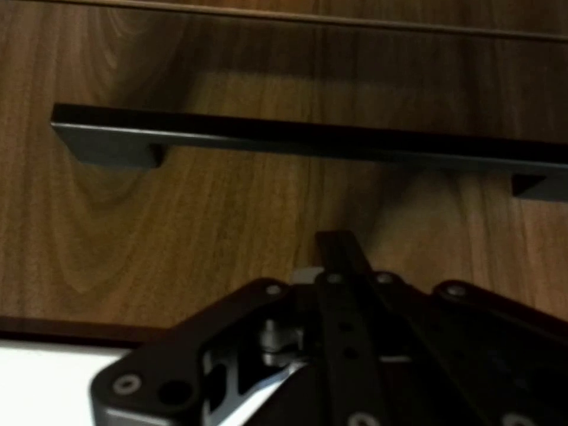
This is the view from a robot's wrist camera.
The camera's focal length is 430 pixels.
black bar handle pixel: (286, 133)
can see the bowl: 0
